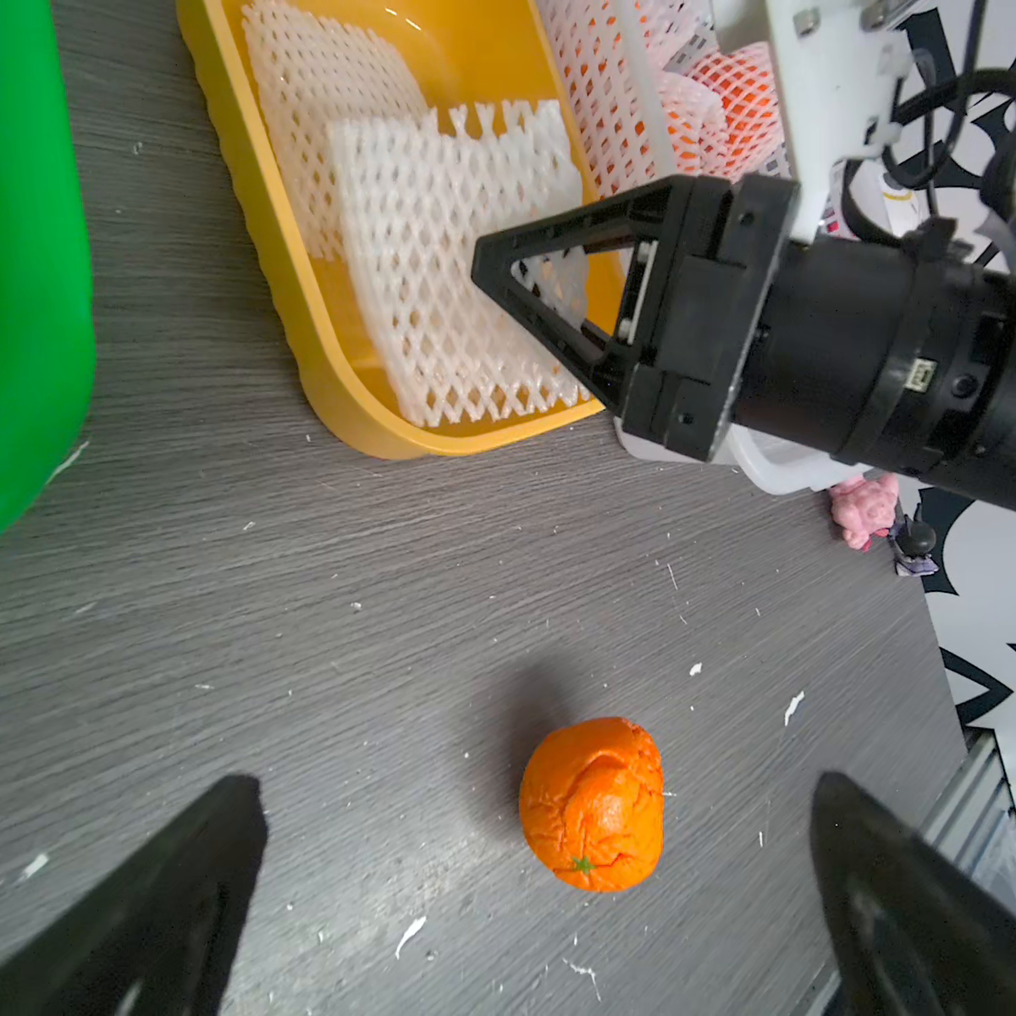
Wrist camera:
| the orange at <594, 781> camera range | 232 mm. |
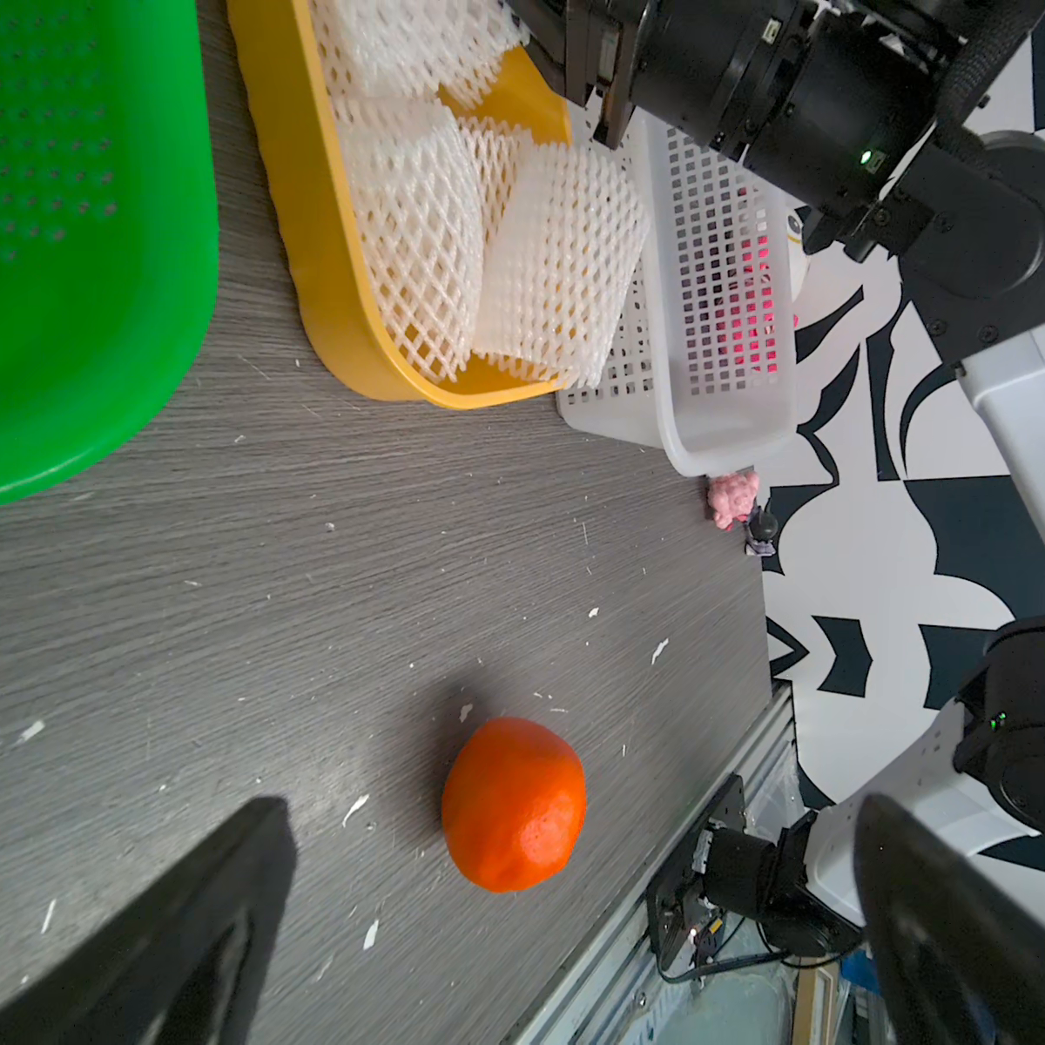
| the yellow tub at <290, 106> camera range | 216 mm. |
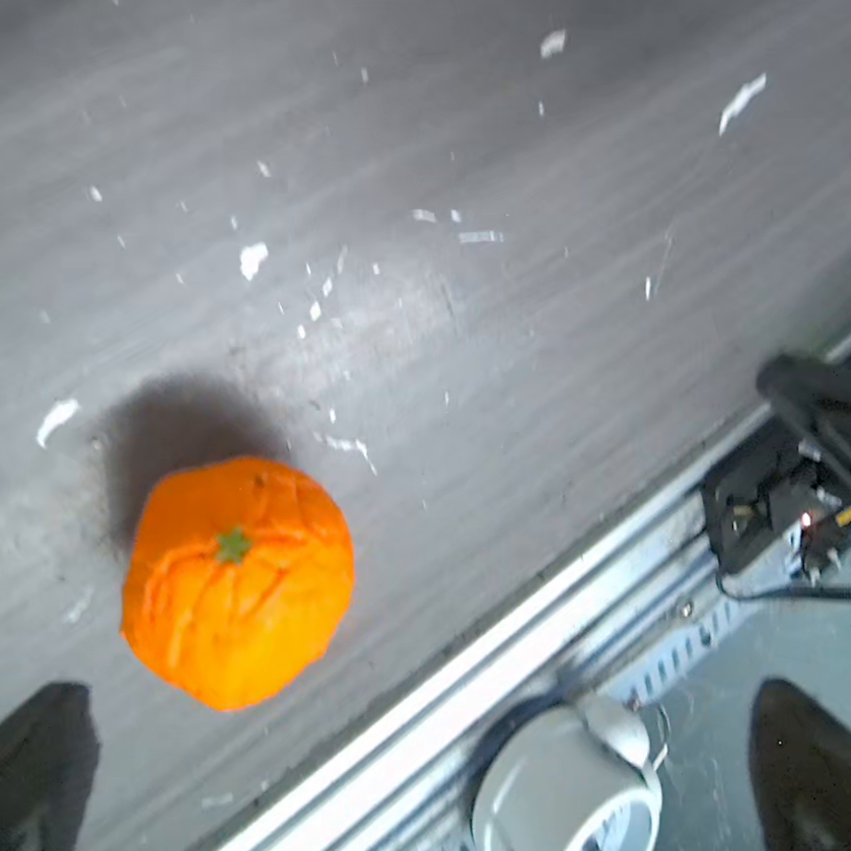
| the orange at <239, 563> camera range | 178 mm. |
